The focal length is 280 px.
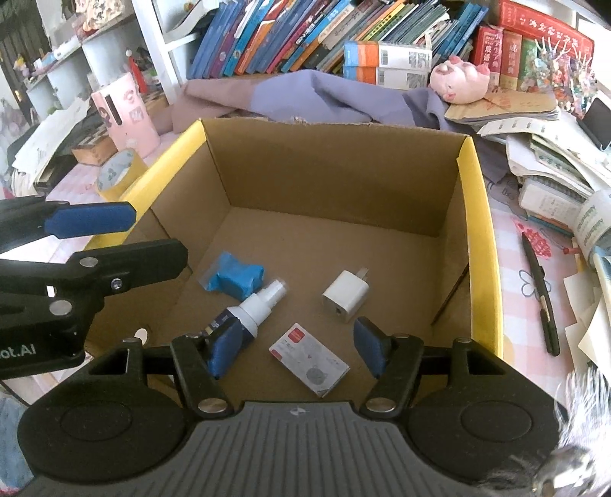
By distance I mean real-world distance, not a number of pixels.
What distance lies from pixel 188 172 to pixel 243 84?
28.7 centimetres

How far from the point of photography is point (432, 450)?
0.126 ft

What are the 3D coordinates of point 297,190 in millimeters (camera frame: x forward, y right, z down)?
(277, 2, -62)

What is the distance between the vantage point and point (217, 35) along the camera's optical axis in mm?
482

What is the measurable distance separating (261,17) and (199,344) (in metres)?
0.602

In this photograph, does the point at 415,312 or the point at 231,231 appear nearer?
the point at 415,312

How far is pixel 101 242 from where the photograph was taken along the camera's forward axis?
165 mm

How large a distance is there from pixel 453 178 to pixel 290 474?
23.0 cm

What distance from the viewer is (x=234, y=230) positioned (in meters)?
0.307

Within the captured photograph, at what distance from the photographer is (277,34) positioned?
44.8 centimetres

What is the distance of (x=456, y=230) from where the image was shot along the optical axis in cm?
18.4

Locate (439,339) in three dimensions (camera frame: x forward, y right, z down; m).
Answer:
(0.179, 0.103, 0.061)

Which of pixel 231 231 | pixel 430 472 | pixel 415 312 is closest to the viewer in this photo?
pixel 430 472

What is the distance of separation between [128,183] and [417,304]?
0.396 meters

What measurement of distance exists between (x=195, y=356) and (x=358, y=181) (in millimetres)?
205

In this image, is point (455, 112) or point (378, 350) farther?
point (455, 112)

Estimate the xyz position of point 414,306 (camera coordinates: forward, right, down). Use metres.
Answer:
(0.225, 0.101, 0.044)

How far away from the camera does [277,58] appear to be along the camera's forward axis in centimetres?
49.4

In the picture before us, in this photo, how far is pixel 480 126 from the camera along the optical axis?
0.310 meters

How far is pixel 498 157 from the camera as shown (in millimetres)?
313

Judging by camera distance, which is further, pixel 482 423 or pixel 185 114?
pixel 185 114

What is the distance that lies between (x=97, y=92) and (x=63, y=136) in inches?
15.50

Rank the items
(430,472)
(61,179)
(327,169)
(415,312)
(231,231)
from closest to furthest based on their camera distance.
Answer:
(430,472)
(415,312)
(327,169)
(231,231)
(61,179)
